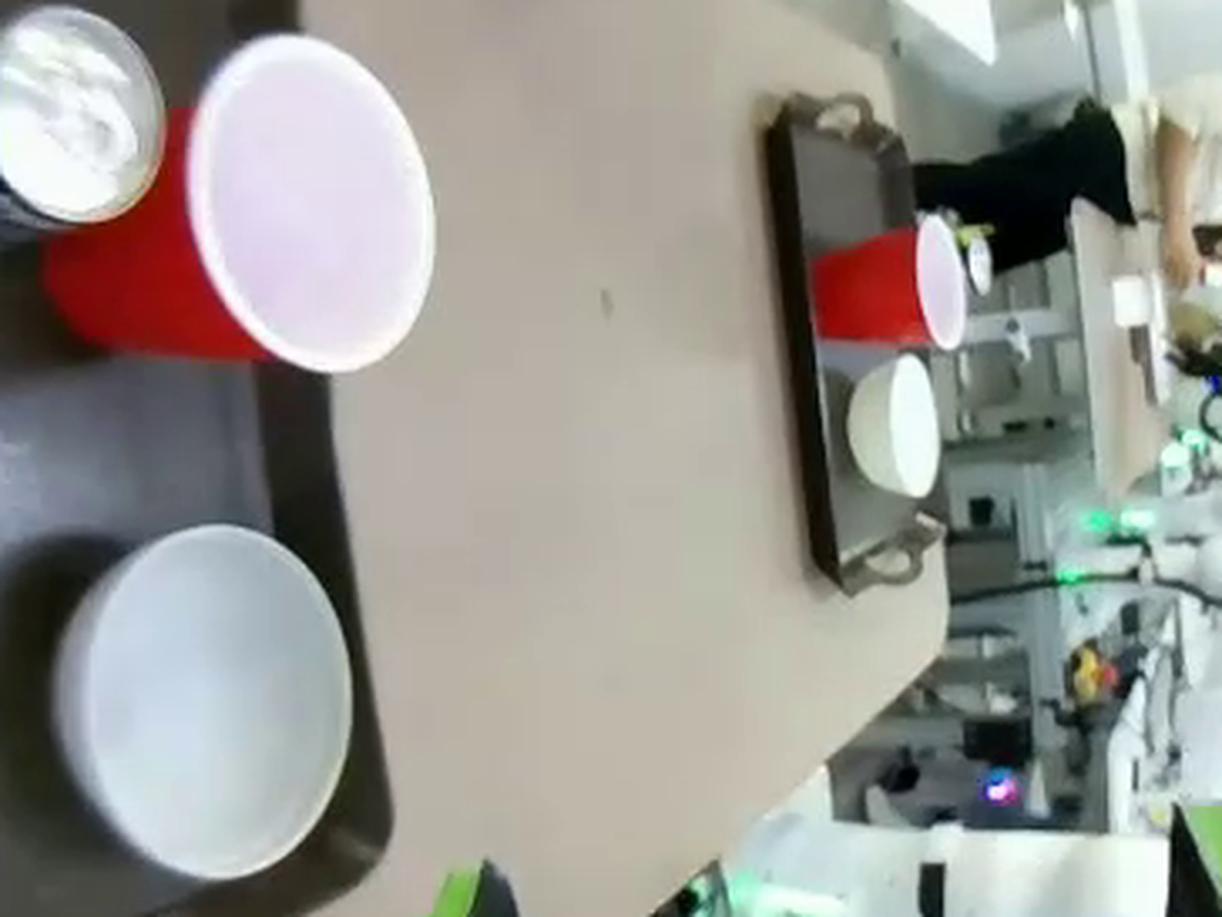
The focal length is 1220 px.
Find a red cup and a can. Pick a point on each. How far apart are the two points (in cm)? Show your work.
Red cup: at (891, 290), depth ≈ 96.1 cm
Can: at (38, 142), depth ≈ 24.3 cm
Difference across the image ≈ 27.1 cm
Depth difference = 96.1 - 24.3 = 71.8 cm
Distance = √(difference across the image² + depth difference²) = √(27.1² + 71.8²) = 76.7 cm
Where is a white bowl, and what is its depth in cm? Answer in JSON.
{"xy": [203, 710], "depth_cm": 38.8}
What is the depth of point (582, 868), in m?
0.635
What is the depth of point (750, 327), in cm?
87.6
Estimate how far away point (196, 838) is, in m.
0.369
